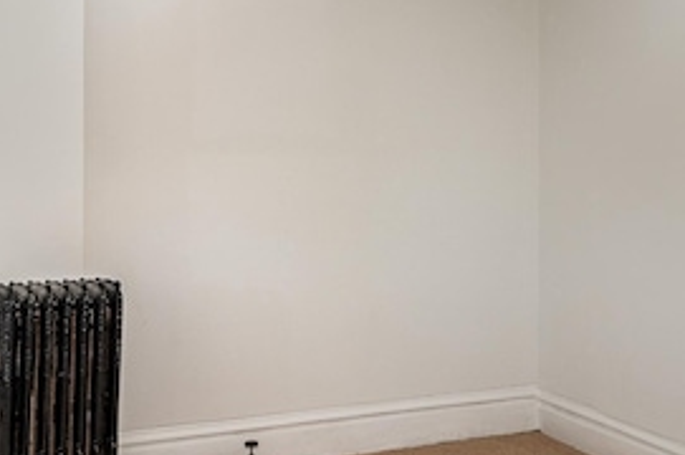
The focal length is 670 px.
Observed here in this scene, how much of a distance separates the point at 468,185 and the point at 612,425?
1449 mm

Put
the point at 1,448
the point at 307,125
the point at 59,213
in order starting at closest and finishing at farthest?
the point at 1,448
the point at 59,213
the point at 307,125

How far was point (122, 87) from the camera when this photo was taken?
3070 millimetres

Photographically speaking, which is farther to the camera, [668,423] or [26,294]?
[668,423]

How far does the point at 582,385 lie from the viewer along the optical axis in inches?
136

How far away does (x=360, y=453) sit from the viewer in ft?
11.2

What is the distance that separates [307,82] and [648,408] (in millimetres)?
2270

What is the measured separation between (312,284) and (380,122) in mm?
914

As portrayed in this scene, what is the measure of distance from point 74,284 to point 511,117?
2.44 metres

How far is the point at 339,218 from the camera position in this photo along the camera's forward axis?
11.3 ft

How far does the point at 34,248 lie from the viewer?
111 inches

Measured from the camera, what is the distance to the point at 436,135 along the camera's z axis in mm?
3609

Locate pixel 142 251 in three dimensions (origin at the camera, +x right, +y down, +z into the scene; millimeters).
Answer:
(-902, 113, 3110)

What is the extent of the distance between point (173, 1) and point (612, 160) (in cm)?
224

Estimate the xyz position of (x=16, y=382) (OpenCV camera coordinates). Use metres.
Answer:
(-1.14, 0.55, 2.41)

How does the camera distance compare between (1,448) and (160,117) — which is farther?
(160,117)

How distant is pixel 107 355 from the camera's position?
2.60 metres

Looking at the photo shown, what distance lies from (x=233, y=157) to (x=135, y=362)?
3.44 ft

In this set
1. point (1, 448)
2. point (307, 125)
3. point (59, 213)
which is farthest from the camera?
point (307, 125)

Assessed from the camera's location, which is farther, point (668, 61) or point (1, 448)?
point (668, 61)

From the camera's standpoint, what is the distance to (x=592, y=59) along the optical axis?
3397mm

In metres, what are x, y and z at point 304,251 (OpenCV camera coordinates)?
(-0.18, 0.12, 3.37)

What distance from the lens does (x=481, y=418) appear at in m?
3.66
